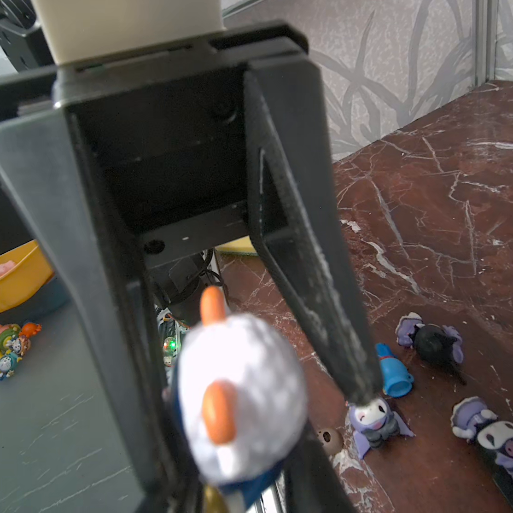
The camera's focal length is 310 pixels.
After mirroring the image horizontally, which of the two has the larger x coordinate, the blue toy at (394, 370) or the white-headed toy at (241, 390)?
the white-headed toy
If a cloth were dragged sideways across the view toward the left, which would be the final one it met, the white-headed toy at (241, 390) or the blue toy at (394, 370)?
the white-headed toy
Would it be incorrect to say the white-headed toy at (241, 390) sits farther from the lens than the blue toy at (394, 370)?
yes
